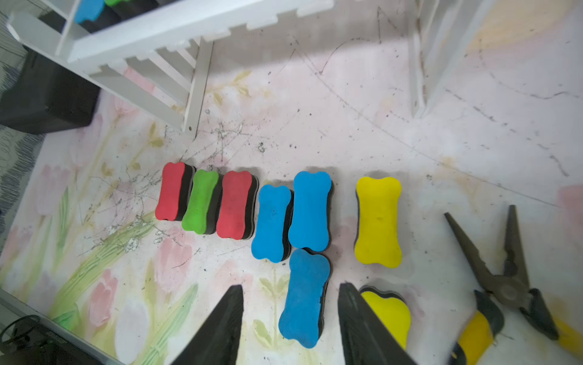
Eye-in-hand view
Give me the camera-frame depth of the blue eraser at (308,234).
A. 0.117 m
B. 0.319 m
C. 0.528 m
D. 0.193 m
D
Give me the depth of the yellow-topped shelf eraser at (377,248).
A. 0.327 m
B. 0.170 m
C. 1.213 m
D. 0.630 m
B
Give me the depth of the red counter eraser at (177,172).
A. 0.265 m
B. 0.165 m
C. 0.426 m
A
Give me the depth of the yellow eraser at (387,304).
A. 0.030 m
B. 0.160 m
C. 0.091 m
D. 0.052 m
B
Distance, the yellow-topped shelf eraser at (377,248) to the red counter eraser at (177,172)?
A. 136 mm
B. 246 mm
B
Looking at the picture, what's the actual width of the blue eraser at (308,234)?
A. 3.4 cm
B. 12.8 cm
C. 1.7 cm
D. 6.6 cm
A
